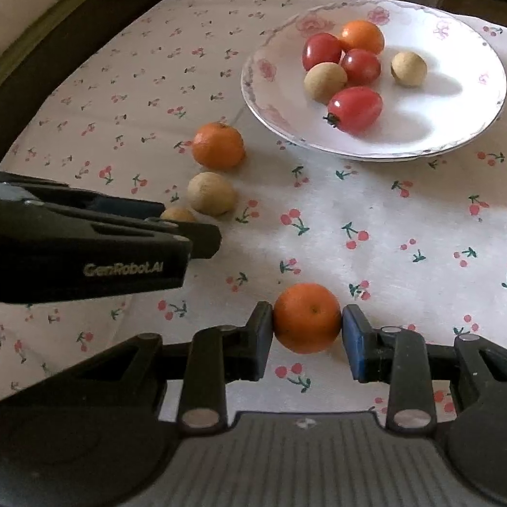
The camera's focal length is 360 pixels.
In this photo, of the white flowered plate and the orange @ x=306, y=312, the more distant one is the white flowered plate.
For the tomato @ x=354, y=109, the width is 31 mm.
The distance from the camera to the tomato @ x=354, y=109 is 214 mm.
